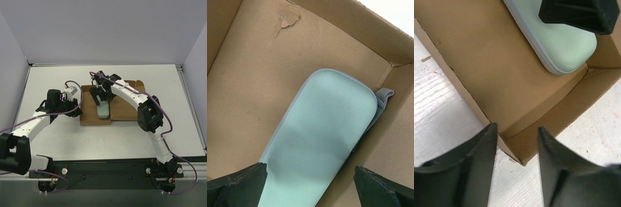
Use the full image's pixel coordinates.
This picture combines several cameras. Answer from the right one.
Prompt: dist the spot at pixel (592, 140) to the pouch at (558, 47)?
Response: 15.7 centimeters.

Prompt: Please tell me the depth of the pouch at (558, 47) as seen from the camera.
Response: 22.0 centimeters.

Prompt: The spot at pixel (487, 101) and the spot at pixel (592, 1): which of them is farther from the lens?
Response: The spot at pixel (487, 101).

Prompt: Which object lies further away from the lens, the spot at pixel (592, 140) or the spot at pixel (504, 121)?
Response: The spot at pixel (592, 140).

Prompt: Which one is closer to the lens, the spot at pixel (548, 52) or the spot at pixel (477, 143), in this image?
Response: The spot at pixel (477, 143).

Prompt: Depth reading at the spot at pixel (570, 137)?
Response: 27.8 centimeters.

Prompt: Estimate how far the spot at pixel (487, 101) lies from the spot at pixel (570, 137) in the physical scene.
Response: 13.4 centimeters.

